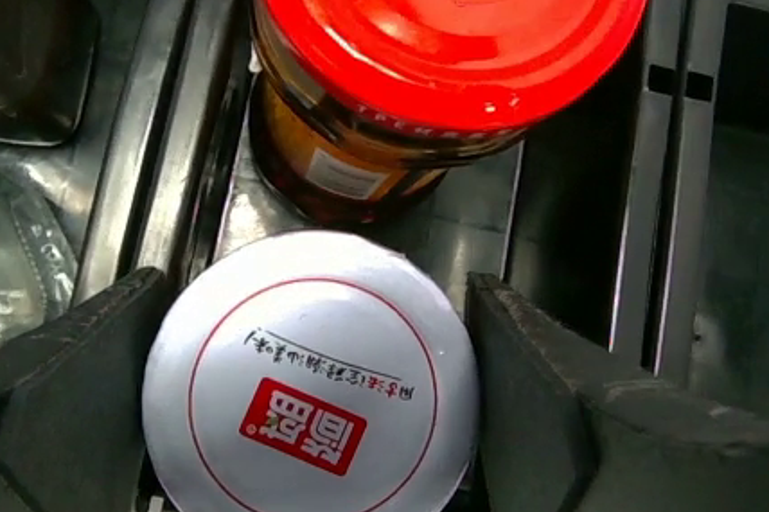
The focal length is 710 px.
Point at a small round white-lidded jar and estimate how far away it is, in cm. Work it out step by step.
Position in the image: (309, 406)
Opposite edges: (163, 328), (460, 477)
Size in pixels = √((460 - 163)² + (477 - 328)²) = 332 px
Actual size ≈ 6.3 cm
Depth = focal length × actual size / size in pixels = 710 × 6.3 / 332 = 13.5 cm
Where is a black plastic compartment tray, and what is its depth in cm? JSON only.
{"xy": [759, 40], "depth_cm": 19.4}
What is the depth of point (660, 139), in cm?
17.4
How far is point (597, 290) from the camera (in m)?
0.17
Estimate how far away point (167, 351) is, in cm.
13.2
